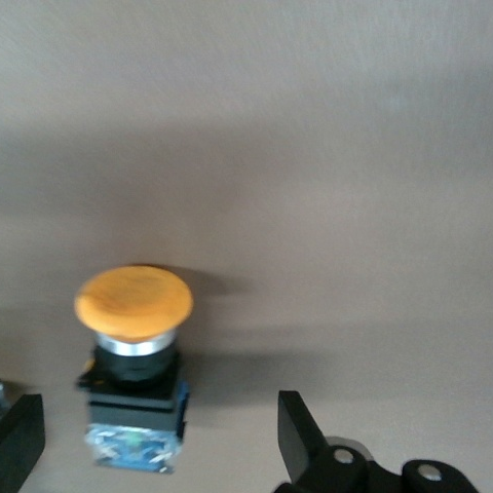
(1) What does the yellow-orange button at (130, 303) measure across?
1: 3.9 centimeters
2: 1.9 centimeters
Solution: 1
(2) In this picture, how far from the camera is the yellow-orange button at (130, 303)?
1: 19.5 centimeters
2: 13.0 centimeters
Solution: 2
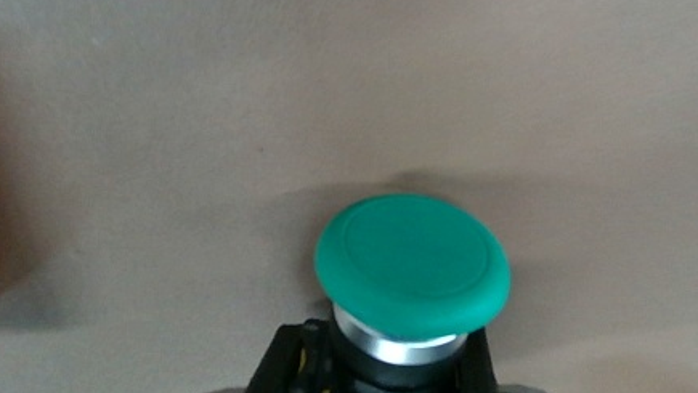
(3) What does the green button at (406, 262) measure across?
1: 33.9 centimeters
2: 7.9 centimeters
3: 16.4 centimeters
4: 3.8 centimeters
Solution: 4
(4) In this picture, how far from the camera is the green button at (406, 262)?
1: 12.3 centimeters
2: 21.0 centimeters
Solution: 1
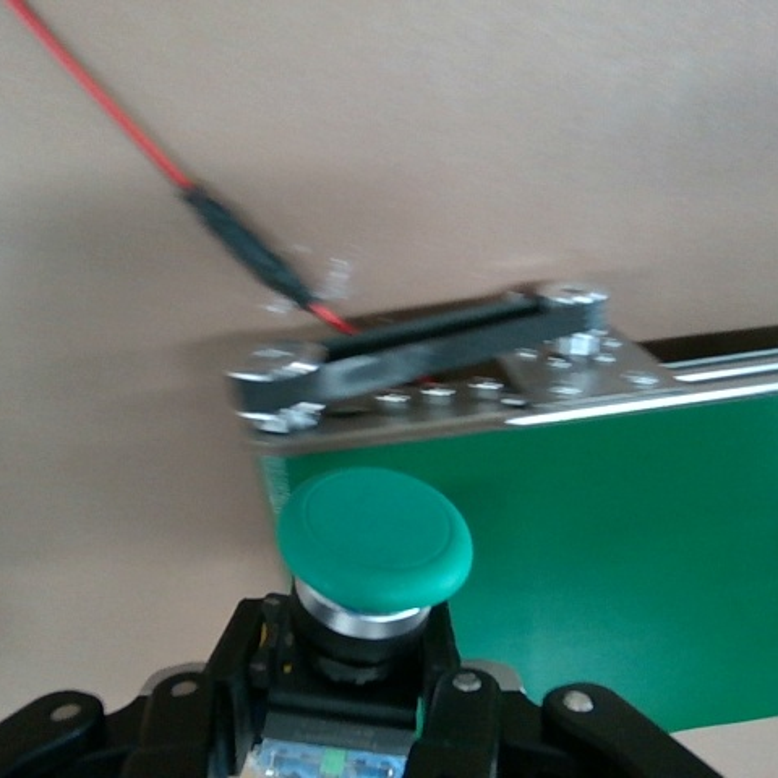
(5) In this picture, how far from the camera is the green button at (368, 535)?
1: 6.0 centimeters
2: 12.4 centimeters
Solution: 2
